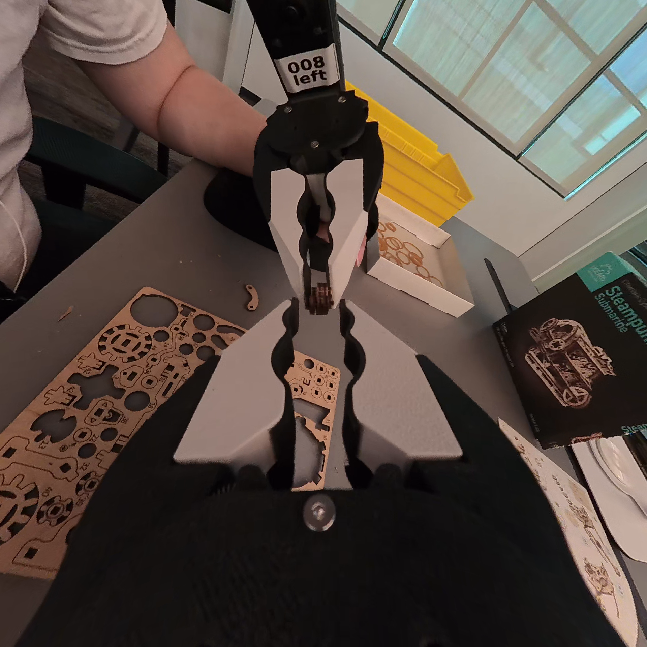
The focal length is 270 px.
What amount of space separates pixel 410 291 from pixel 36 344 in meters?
0.380

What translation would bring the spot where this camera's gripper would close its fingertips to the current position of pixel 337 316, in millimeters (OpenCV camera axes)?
(17, 5, 150)

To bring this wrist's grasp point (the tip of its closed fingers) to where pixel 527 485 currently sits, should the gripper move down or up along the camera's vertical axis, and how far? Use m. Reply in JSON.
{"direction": "down", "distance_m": 0.048}

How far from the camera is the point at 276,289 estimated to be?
0.932 feet

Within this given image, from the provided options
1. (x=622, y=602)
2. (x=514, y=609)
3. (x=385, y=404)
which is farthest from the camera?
(x=622, y=602)

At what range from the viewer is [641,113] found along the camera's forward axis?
223.7 cm

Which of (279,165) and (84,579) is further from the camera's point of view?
(279,165)

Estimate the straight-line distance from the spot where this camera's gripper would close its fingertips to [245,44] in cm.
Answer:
287.7

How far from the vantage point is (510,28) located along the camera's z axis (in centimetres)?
196.0

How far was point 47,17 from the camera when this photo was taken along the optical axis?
226mm

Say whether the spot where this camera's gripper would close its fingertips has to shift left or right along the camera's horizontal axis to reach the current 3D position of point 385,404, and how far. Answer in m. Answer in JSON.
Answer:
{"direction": "right", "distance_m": 0.019}

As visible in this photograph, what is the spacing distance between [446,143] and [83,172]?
9.507 feet

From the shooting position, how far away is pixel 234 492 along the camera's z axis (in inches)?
2.15

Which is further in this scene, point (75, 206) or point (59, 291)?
point (75, 206)

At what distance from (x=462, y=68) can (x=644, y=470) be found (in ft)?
10.765

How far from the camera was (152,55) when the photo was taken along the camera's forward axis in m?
0.282

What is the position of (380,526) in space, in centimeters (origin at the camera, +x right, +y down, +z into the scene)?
(1.0, 3.6, 4.8)

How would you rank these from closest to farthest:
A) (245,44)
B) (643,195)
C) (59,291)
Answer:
(59,291) → (245,44) → (643,195)

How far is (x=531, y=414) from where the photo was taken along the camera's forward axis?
14.08 inches

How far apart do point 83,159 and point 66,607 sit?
21.54 inches

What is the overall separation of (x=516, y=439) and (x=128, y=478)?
15.43 inches

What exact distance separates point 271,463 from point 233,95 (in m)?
0.401

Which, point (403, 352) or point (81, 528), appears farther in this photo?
point (403, 352)

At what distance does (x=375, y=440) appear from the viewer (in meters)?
0.068

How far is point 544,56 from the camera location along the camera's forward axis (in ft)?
6.725

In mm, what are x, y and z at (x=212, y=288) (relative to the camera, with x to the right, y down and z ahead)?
(-102, -32, 248)

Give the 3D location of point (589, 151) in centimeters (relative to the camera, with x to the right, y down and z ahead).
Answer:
(240.9, -155.9, 245.5)
